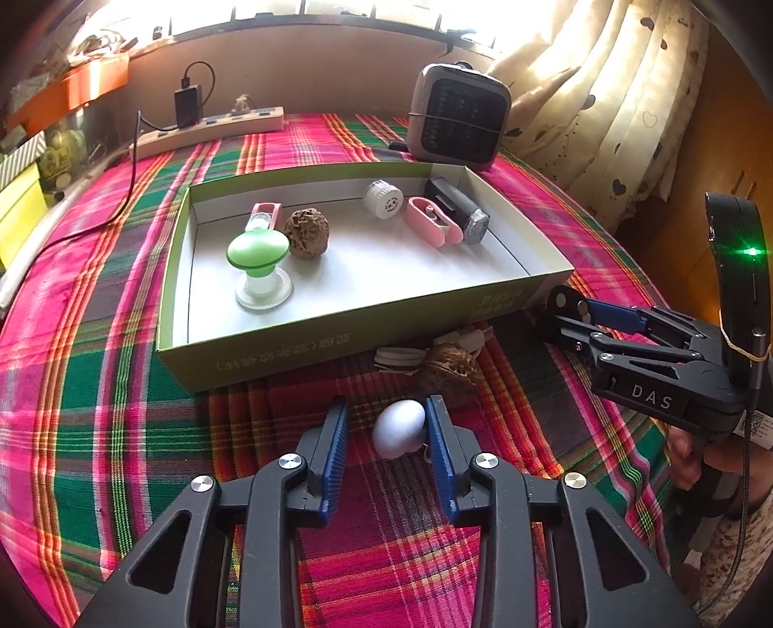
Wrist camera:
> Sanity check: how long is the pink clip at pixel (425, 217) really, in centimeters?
I make the pink clip at pixel (425, 217) about 4.7 centimeters.
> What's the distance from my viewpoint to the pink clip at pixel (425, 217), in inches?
About 8.0 inches.
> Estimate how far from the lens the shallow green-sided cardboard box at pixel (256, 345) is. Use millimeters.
About 108 millimeters.
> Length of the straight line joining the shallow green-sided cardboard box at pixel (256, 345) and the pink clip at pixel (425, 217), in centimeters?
Roughly 15.1 centimeters in a straight line.
